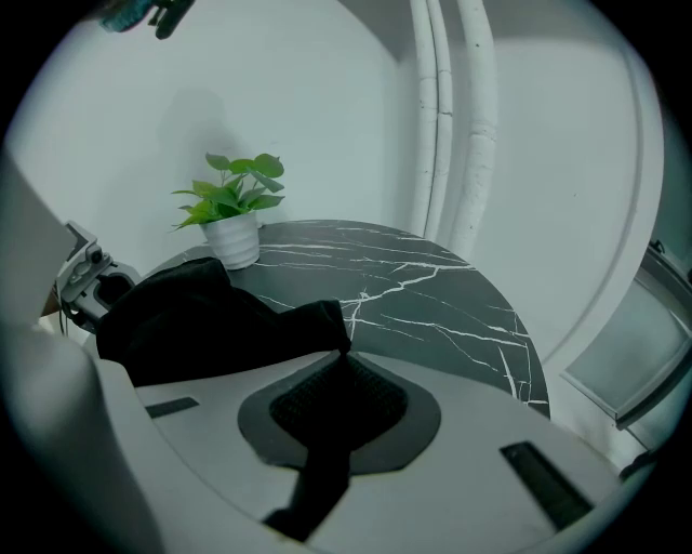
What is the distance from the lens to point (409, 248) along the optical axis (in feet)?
1.11

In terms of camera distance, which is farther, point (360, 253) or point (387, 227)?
point (387, 227)

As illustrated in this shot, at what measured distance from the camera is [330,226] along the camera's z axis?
49.4 centimetres

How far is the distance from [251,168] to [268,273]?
18.4cm

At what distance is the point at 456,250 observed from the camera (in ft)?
1.59

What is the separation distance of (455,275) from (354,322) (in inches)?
7.74

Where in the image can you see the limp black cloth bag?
[183,315]

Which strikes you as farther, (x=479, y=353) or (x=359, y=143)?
(x=359, y=143)

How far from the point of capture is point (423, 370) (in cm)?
8.0

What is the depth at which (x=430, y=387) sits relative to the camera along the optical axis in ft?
0.20

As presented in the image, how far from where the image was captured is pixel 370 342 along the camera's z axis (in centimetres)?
15.0

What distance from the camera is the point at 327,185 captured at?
632 mm

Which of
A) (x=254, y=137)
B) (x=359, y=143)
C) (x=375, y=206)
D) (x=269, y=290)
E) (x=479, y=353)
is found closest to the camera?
(x=479, y=353)

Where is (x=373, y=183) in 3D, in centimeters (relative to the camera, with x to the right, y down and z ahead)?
(13.8, -45.2, 74.8)

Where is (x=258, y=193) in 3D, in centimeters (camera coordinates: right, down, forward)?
(-16.7, -15.6, 27.4)

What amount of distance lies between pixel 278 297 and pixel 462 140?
644 millimetres

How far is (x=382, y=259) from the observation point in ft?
0.98
